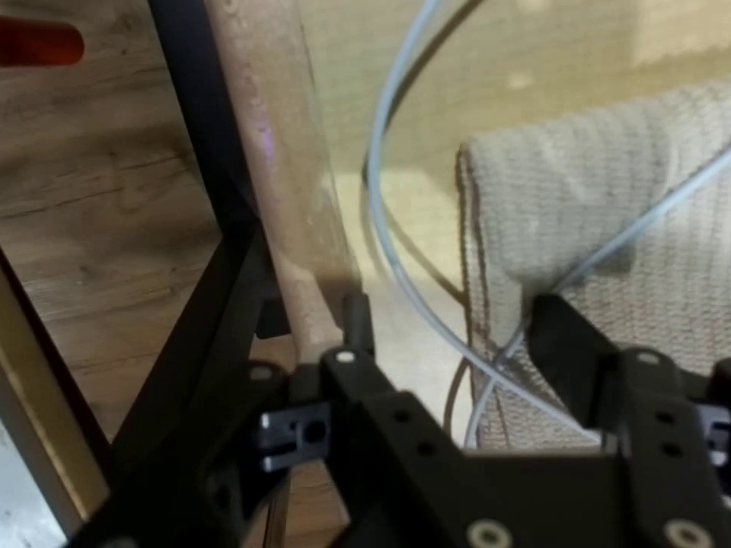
[request] whether point (112, 403) is farther from the viewer than point (546, 496)
[reply] yes
[request] is point (52, 36) behind point (600, 408) depth-wise
[reply] yes
[request] Depth of point (228, 203) from the viewer? Roughly is fine. Tell me briefly.
[reply] Close to 99 centimeters.
[request] what depth is point (544, 447) at
Roughly is fine. Tell me briefly.
[reply] Close to 19 centimeters.
[request] Tell me how far into the scene point (426, 132) sits, measured from the camera. Roughly is fine. Tell me briefly.
[reply] 16 centimeters.
